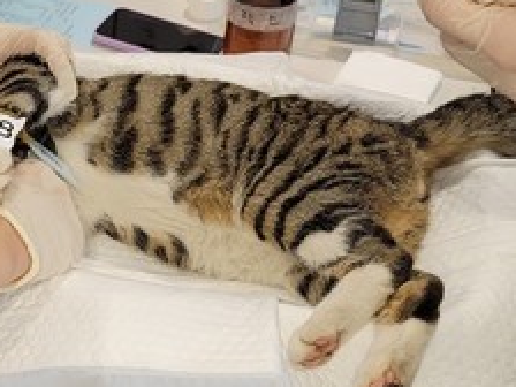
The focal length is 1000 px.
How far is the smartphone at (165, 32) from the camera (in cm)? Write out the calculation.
Edges: (98, 24), (219, 52)
Real size parallel to the image plane ≈ 14.4 cm
Size in pixels = √((219 − 98)² + (52 − 24)²) = 124 px
Depth = focal length × real size ÷ size in pixels = 1000 × 14.4 ÷ 124 = 116.1 cm
